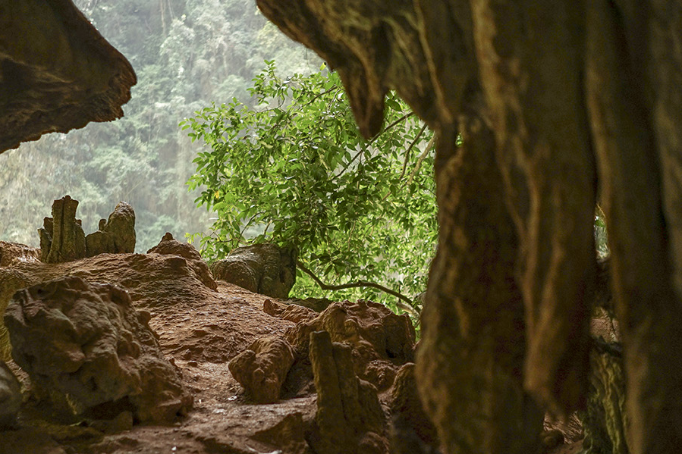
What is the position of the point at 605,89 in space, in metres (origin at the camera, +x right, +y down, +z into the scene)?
(0.62, -0.32, 1.65)

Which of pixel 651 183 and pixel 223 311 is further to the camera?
pixel 223 311

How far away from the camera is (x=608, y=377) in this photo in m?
3.21

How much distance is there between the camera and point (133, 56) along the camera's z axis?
32381mm

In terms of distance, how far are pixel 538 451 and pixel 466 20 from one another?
138 centimetres

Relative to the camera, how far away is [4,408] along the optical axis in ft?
10.0

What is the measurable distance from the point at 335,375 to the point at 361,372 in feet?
2.95

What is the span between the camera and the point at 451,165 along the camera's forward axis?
2.14 m

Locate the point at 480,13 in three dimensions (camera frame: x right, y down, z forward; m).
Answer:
(0.35, -0.55, 1.78)

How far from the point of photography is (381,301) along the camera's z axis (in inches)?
316

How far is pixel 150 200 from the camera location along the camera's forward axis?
2907 centimetres

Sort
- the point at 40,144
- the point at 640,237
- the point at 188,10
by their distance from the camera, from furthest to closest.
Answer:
the point at 188,10, the point at 40,144, the point at 640,237

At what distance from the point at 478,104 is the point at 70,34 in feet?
7.57

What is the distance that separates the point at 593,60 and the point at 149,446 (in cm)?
268

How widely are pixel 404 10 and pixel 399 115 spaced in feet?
14.7

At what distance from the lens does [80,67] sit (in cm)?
339

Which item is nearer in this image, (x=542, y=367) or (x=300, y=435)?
(x=542, y=367)

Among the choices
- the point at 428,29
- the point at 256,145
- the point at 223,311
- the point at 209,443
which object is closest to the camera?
the point at 428,29

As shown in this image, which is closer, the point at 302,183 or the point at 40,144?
the point at 302,183

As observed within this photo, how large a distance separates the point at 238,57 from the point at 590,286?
3082cm

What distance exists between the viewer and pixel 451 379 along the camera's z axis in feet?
6.68

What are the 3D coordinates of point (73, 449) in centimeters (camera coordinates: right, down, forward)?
(-135, 112, 314)

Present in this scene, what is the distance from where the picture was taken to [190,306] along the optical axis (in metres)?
5.69
